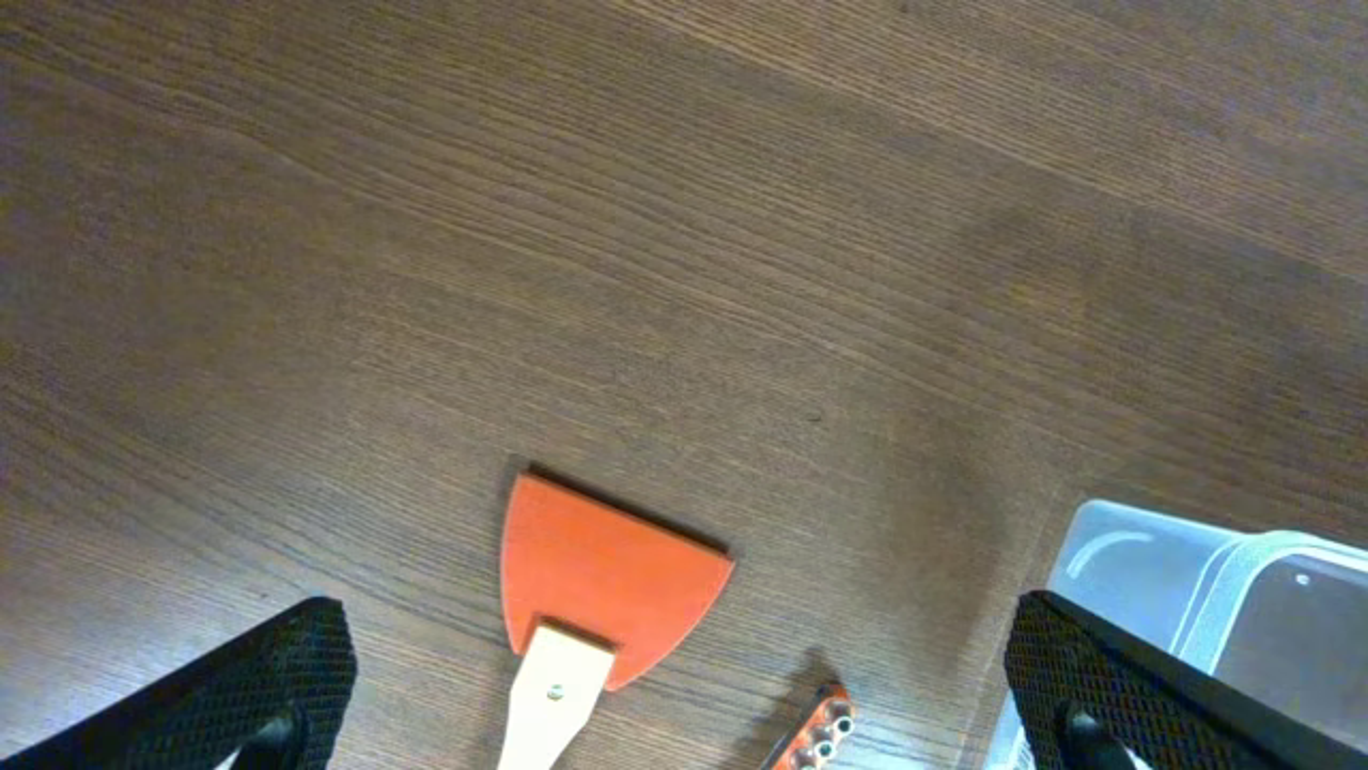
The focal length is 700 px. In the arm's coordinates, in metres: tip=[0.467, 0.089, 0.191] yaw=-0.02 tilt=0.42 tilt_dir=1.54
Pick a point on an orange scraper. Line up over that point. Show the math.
Orange scraper: pixel (614, 584)
Spot straight below the gripper: (680, 449)
Gap right in the picture ≈ -0.028 m
Gap up in the picture ≈ -0.058 m
Picture right, in the arm's axes = (cos(yaw), sin(yaw)) = (cos(-0.02), sin(-0.02)) = (1.000, -0.020)
Picture up, in the arm's axes = (-sin(yaw), cos(yaw)) = (0.020, 1.000)
Move = gap right * picture right + gap up * picture up = -0.028 * (1.000, -0.020) + (-0.058) * (0.020, 1.000) = (-0.029, -0.057) m
New position = tip + move = (0.467, 0.089) + (-0.029, -0.057) = (0.438, 0.032) m
Distance to move = sqrt((-0.029)^2 + (-0.057)^2) = 0.064 m
Lined up before the move (within 0.02 m)? 0.064 >= 0.02, so no
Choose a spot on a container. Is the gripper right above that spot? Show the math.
Container: pixel (1294, 623)
Spot straight below the gripper: (680, 449)
Gap right in the picture ≈ 0.272 m
Gap up in the picture ≈ -0.075 m
Picture right, in the arm's axes = (cos(yaw), sin(yaw)) = (cos(-0.02), sin(-0.02)) = (1.000, -0.020)
Picture up, in the arm's axes = (-sin(yaw), cos(yaw)) = (0.020, 1.000)
Move = gap right * picture right + gap up * picture up = 0.272 * (1.000, -0.020) + (-0.075) * (0.020, 1.000) = (0.271, -0.080) m
New position = tip + move = (0.467, 0.089) + (0.271, -0.080) = (0.738, 0.009) m
Distance to move = sqrt(0.271^2 + (-0.080)^2) = 0.283 m
Lined up (within 0.02 m)? 0.283 >= 0.02, so no
